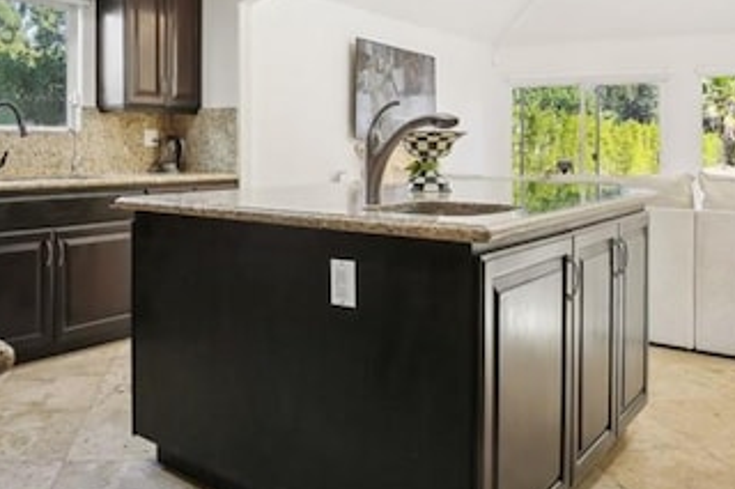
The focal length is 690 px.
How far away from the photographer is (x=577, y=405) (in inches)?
90.9

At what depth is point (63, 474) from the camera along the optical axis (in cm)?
233

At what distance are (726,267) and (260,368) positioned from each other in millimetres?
2903

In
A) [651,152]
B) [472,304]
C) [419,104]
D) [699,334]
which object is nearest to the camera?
[472,304]

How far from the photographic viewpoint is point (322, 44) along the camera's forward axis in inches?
205

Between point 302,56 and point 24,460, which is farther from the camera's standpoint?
point 302,56

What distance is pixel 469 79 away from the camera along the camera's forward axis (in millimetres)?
8074

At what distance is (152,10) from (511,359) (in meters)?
3.42

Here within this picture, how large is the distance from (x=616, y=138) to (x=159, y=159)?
595 centimetres

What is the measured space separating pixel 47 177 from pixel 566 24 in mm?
6570

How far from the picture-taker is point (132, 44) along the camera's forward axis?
161 inches

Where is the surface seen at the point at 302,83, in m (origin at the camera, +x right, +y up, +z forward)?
(-0.50, 1.20, 5.04)

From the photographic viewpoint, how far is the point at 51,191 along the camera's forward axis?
131 inches

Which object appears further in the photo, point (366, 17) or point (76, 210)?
point (366, 17)

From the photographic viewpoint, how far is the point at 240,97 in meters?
4.44

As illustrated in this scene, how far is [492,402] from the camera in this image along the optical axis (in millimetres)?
1782

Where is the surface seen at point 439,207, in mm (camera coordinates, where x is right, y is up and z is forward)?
(228, 134, 2422)

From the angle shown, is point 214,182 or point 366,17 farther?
point 366,17

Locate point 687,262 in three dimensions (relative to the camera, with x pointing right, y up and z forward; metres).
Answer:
(1.66, -0.06, 4.12)

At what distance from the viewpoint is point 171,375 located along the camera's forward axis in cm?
229

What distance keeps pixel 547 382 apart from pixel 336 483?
639mm

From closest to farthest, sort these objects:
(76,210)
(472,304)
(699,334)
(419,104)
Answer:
(472,304) → (76,210) → (699,334) → (419,104)

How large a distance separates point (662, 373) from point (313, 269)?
8.23 feet
